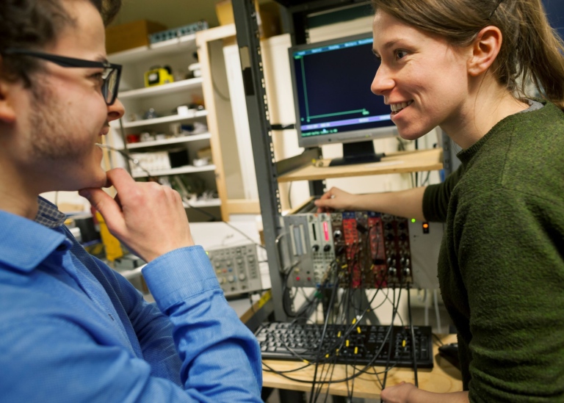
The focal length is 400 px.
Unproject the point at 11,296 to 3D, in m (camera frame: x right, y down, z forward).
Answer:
(-0.33, 0.11, 0.49)

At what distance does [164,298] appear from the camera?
662 millimetres

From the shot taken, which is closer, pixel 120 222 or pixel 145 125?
pixel 120 222

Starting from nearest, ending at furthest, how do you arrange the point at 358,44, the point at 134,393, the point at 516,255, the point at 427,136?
the point at 134,393 < the point at 516,255 < the point at 358,44 < the point at 427,136

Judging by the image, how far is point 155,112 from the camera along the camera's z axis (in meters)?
4.14

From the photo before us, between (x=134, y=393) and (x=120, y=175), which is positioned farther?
(x=120, y=175)

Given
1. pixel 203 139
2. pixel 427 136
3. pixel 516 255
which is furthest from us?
pixel 203 139

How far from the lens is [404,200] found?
1.29 metres

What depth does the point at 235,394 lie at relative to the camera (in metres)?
0.60

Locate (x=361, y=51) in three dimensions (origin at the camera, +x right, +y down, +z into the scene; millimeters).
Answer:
(315, -593, 1593)

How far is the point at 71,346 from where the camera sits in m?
0.48

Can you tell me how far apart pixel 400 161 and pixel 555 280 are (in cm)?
88

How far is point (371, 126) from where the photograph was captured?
1.64m

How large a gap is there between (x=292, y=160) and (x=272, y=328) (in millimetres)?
644

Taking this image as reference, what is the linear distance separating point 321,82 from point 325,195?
525 mm

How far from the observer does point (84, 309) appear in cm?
58

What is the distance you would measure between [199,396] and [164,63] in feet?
14.2

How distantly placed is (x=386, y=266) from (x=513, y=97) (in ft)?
2.33

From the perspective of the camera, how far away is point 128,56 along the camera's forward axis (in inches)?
160

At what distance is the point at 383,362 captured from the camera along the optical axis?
1155 millimetres

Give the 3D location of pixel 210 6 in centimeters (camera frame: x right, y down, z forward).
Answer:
(-74, -202, 416)

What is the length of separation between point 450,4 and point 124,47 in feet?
12.8

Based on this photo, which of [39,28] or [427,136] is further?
[427,136]
